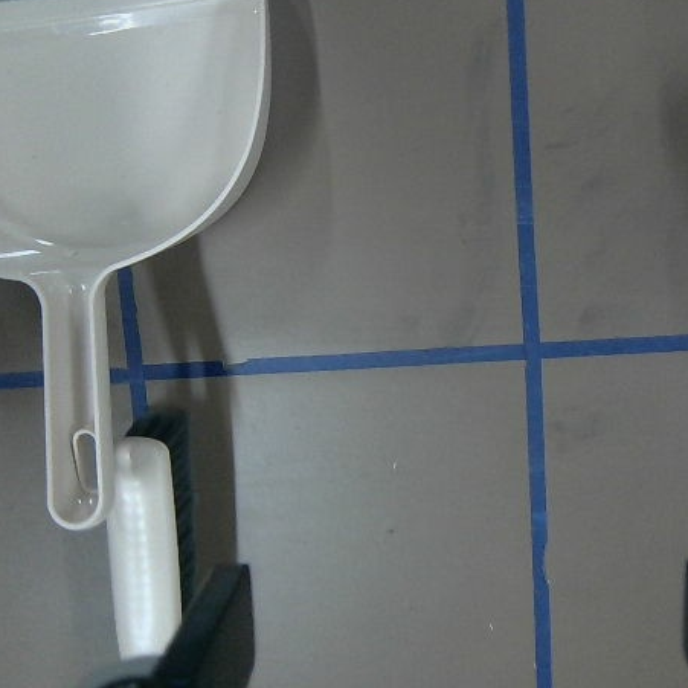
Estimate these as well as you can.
Prompt: If I poke the dustpan on its right side, will it slide toward the centre of the photo?
Response: No.

Prompt: Would a rightward sideways sweep of the gripper, in the camera's view, be the direction that could clip the dustpan?
Response: No.

